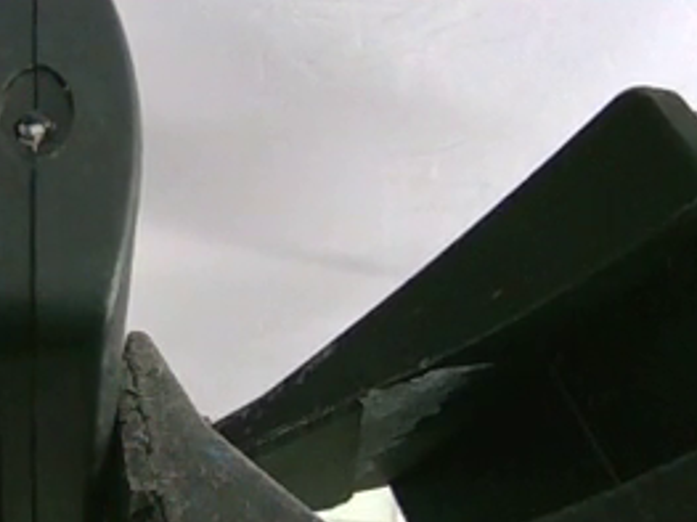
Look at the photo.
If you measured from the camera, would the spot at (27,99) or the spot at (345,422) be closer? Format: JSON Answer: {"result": "spot at (27,99)"}
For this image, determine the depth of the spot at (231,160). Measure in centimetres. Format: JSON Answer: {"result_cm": 80.2}
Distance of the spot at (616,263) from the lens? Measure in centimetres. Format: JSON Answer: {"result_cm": 19.3}
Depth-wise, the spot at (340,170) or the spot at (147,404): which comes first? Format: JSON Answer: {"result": "spot at (147,404)"}
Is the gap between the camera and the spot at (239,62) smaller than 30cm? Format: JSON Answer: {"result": false}
